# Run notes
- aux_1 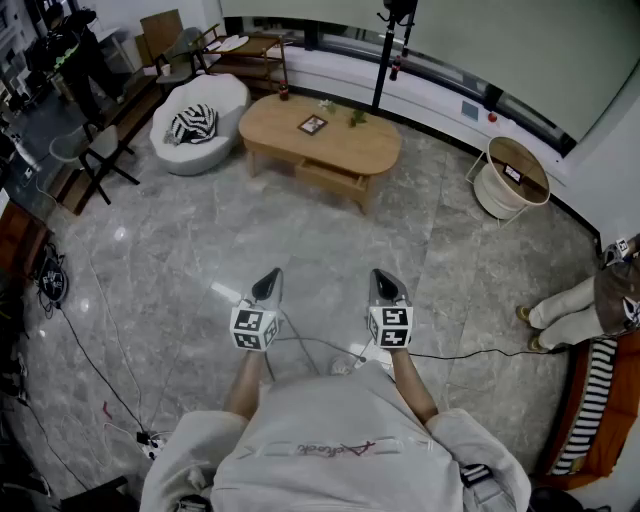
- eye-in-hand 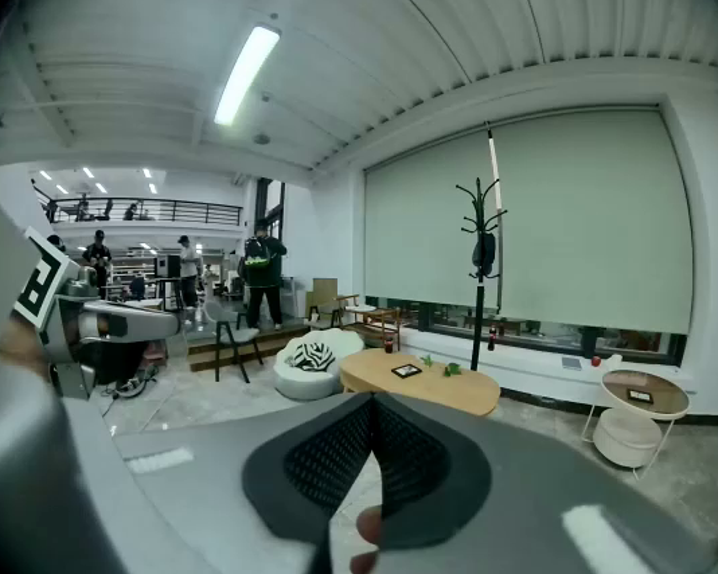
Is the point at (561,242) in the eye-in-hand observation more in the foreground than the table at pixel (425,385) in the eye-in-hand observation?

no

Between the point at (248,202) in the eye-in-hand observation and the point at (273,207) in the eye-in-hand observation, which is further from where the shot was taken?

point at (248,202) in the eye-in-hand observation

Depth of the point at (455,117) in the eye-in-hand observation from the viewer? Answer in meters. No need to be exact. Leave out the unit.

1.4

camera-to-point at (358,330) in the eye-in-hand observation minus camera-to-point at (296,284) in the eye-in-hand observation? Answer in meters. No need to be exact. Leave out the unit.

-1.4

